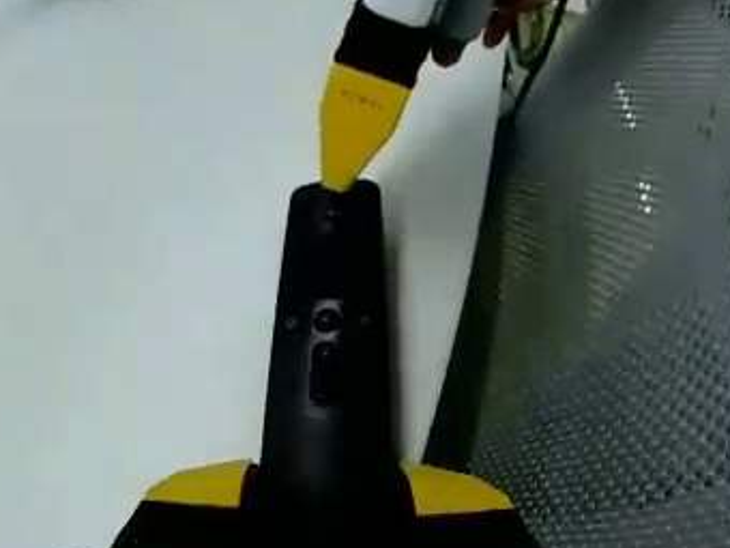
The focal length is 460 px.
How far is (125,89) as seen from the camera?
265mm

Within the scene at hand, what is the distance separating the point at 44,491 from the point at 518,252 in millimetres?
201

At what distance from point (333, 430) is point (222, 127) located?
187 mm

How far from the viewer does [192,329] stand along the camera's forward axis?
0.160 metres

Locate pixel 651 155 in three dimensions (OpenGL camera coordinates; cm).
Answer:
(9.6, 3.6, -12.5)

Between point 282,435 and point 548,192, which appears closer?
point 282,435

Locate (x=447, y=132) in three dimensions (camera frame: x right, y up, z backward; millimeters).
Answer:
(45, 74, -231)

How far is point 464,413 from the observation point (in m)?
0.149

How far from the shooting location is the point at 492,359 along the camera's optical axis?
159 millimetres

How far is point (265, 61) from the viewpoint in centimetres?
28.2

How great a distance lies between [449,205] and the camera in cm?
19.6

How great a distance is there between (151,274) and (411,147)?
139mm

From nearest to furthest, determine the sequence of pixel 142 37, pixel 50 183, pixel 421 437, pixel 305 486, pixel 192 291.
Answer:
1. pixel 305 486
2. pixel 421 437
3. pixel 192 291
4. pixel 50 183
5. pixel 142 37

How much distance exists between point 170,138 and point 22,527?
0.683ft

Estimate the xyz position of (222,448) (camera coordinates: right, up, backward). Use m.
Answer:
(-0.045, -0.057, -0.134)

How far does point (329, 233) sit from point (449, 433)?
3.04 inches

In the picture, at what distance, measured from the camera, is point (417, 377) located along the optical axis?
0.149 meters

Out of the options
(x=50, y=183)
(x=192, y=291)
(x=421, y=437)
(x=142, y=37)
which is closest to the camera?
(x=421, y=437)

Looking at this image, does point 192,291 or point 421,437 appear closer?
point 421,437

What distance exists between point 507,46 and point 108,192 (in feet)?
0.962

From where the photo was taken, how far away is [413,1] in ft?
0.358

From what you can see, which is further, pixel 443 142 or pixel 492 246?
pixel 443 142

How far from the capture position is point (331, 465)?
0.352ft
